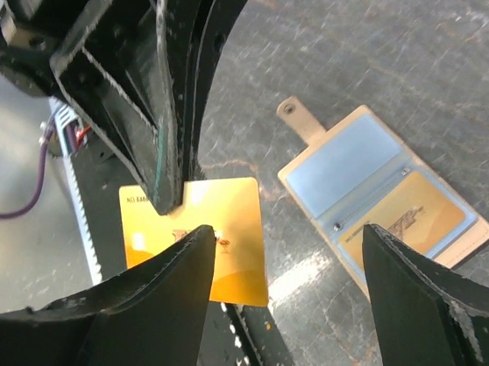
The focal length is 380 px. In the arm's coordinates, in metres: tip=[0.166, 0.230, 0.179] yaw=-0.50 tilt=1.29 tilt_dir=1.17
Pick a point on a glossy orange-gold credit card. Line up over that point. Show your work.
Glossy orange-gold credit card: pixel (229, 209)
Going straight down, the gripper lands at: (367, 286)
Error right in the image ≈ -0.027 m
Error up in the image ≈ 0.012 m
Image right, in the arm's axes = (cos(yaw), sin(yaw)) = (cos(-0.50), sin(-0.50)) = (0.878, -0.479)
Image up, in the arm's axes = (-sin(yaw), cos(yaw)) = (0.479, 0.878)
Move = error right * image right + error up * image up = -0.027 * (0.878, -0.479) + 0.012 * (0.479, 0.878) = (-0.018, 0.023) m
Goal = tip + move = (0.166, 0.230) + (-0.018, 0.023) = (0.148, 0.253) m
Distance to move = sqrt((-0.018)^2 + 0.023^2) = 0.029 m
Lined up to begin with (within 0.02 m)? 0.029 >= 0.02, so no
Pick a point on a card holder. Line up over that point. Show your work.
Card holder: pixel (360, 168)
Going straight down, the gripper lands at: (367, 286)
Error right in the image ≈ 0.004 m
Error up in the image ≈ 0.098 m
Image right, in the arm's axes = (cos(yaw), sin(yaw)) = (cos(-0.50), sin(-0.50)) = (0.878, -0.479)
Image up, in the arm's axes = (-sin(yaw), cos(yaw)) = (0.479, 0.878)
Move = error right * image right + error up * image up = 0.004 * (0.878, -0.479) + 0.098 * (0.479, 0.878) = (0.050, 0.084) m
Goal = tip + move = (0.166, 0.230) + (0.050, 0.084) = (0.216, 0.314) m
Distance to move = sqrt(0.050^2 + 0.084^2) = 0.098 m
Lined up to begin with (within 0.02 m)? 0.098 >= 0.02, so no
